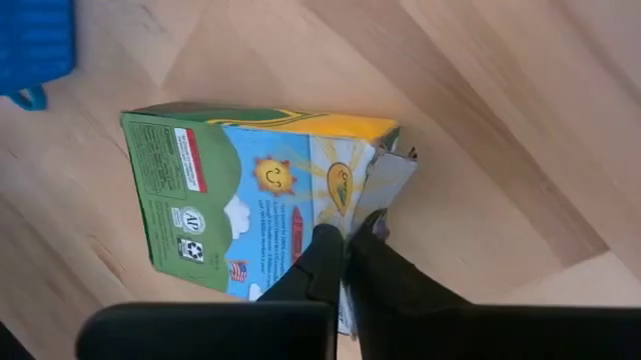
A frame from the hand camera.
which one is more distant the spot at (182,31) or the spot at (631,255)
spot at (182,31)
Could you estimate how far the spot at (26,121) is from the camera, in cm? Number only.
18.4
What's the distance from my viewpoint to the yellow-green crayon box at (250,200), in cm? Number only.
10.6
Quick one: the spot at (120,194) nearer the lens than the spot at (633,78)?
No
